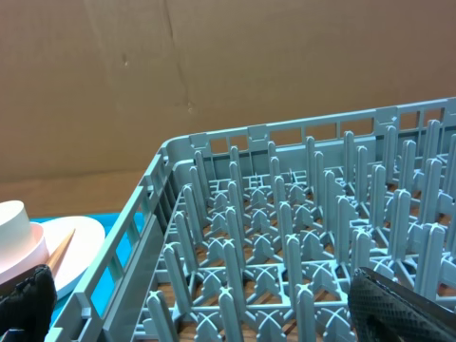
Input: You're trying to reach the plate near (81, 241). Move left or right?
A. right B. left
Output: B.
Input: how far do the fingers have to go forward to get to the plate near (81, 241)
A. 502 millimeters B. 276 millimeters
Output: B.
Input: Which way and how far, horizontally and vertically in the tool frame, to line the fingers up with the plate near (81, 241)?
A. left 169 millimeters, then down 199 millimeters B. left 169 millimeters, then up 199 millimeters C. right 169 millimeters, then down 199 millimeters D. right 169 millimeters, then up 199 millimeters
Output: A.
